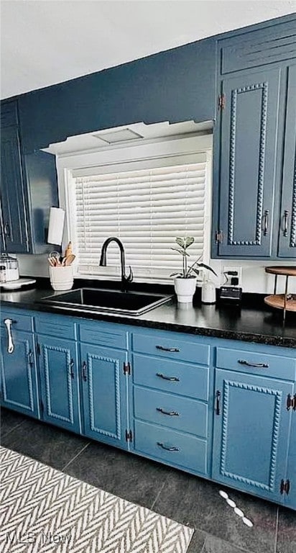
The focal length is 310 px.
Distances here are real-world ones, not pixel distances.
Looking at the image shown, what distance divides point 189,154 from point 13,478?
2.26m

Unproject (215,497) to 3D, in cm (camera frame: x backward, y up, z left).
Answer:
(-160, -114, -35)

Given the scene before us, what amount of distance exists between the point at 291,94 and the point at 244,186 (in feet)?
1.53

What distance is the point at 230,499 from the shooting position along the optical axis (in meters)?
1.59

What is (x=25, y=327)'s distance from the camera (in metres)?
2.12

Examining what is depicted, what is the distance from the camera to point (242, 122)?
64.3 inches

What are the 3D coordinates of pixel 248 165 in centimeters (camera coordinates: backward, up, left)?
(-165, 59, -53)

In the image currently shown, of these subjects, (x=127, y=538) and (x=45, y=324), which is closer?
(x=127, y=538)

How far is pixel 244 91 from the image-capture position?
161 centimetres

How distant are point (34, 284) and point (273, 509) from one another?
7.45ft

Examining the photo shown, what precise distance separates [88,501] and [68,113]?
2297mm

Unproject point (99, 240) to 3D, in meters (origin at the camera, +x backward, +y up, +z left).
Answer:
(-2.62, 0.31, 0.41)

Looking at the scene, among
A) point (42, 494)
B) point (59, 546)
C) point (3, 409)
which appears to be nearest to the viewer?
point (59, 546)

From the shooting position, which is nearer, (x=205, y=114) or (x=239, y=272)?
(x=205, y=114)

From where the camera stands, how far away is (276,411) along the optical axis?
141cm

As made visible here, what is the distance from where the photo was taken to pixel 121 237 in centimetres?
252

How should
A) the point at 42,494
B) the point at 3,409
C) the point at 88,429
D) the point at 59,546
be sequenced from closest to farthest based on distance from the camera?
the point at 59,546 < the point at 42,494 < the point at 88,429 < the point at 3,409

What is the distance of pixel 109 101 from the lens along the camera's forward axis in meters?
1.93

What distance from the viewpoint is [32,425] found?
88.7 inches

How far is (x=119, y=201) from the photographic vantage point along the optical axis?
8.14 feet

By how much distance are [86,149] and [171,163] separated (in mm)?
760

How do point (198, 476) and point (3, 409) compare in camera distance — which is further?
point (3, 409)

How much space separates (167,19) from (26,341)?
2026 mm
